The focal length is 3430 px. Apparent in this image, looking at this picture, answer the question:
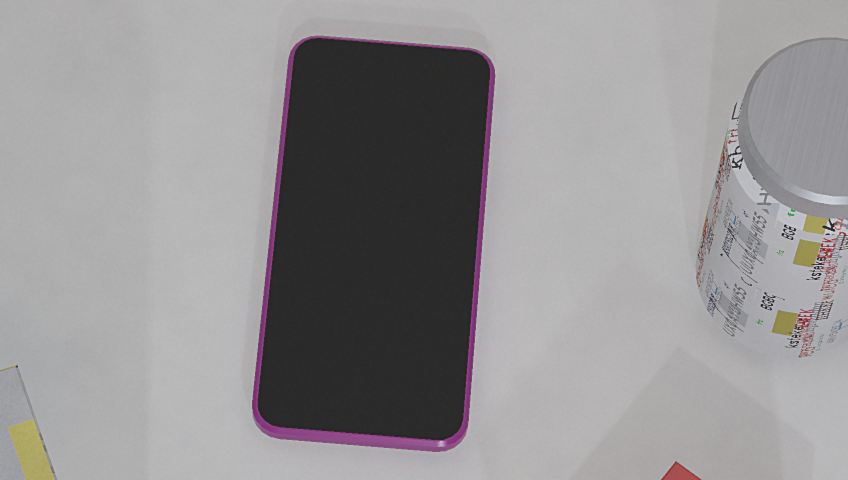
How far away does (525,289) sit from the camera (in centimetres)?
124.7

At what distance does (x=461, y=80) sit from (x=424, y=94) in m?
0.015

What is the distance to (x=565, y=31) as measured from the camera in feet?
4.237

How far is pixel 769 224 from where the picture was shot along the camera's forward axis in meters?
1.143

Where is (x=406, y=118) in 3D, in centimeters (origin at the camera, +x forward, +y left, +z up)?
(126.5, 0.6, 4.5)

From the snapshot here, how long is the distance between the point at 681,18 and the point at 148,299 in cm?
23.0

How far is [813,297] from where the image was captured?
118.3cm

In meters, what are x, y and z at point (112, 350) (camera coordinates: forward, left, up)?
(1.233, 0.112, -0.040)

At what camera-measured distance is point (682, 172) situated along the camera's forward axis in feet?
4.161

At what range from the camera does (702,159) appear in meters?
1.271

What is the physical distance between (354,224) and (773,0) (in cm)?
18.7

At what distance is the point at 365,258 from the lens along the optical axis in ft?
4.073

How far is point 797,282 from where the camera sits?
1173 millimetres

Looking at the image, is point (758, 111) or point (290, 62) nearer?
point (758, 111)

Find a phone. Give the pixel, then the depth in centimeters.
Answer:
[375, 245], 124.4 centimeters

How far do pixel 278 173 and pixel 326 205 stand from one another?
2.2 centimetres
